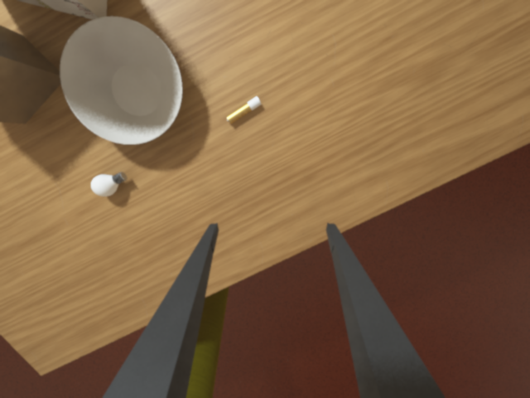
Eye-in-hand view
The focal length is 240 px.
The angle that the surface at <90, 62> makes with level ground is 44°.
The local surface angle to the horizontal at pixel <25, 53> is 90°.
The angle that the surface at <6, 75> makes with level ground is 90°.
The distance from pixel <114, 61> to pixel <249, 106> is 15.5 cm.
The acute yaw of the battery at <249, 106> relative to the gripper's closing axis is 31°.
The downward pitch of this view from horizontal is 75°.
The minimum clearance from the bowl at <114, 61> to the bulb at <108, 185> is 4.3 cm.
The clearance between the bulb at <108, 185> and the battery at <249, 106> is 14.3 cm.
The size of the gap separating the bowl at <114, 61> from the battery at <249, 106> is 5.5 cm.
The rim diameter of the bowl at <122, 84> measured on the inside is 11.9 cm.
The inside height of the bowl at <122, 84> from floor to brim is 3.2 cm.
